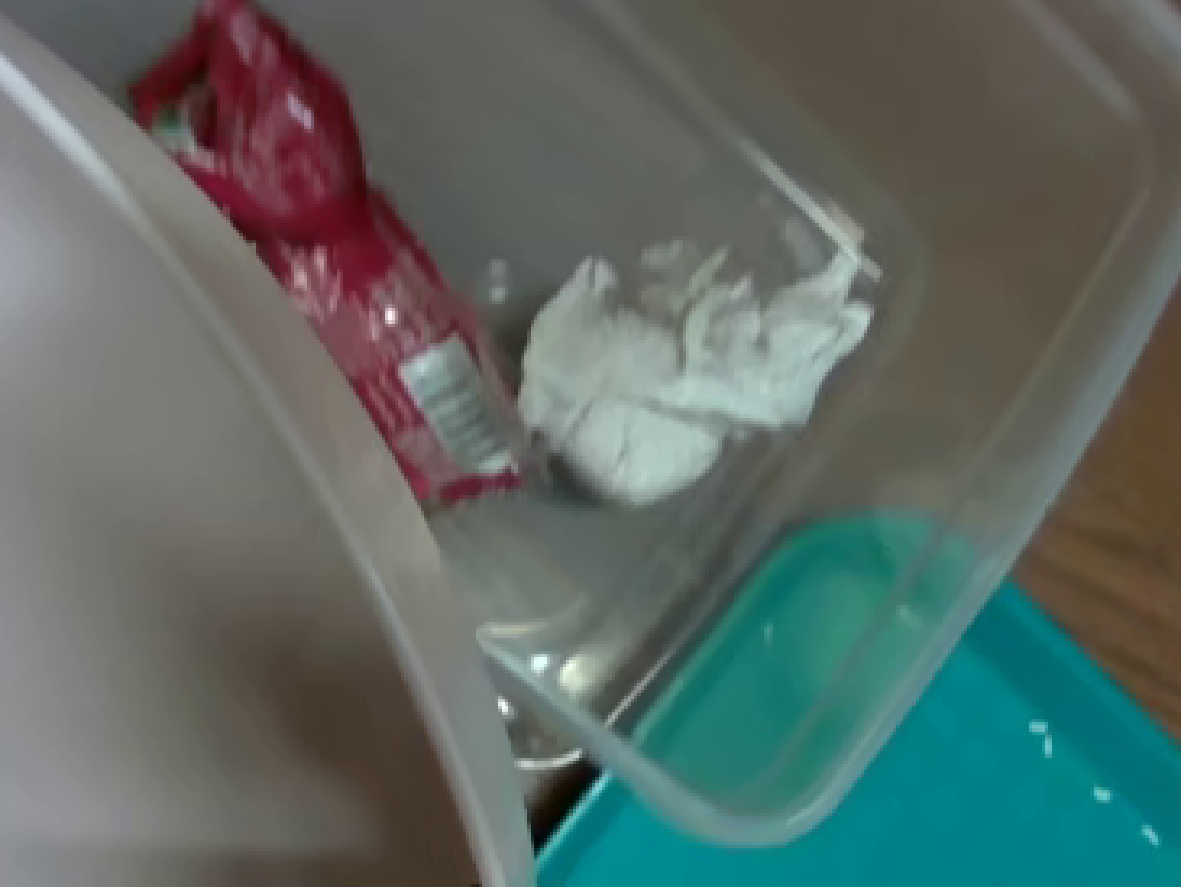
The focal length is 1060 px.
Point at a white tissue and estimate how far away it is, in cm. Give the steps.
Position in the image: (690, 367)
Edge pixels: (533, 429), (852, 256)
Span in pixels = √((852 − 533)² + (429 − 256)²) = 363 px
Real span ≈ 7.9 cm
Depth = focal length × real span / span in pixels = 1060 × 7.9 / 363 = 23.1 cm
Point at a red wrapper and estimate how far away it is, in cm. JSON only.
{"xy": [244, 105], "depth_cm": 22.7}
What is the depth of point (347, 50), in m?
0.267
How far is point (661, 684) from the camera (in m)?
0.259
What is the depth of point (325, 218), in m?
0.239
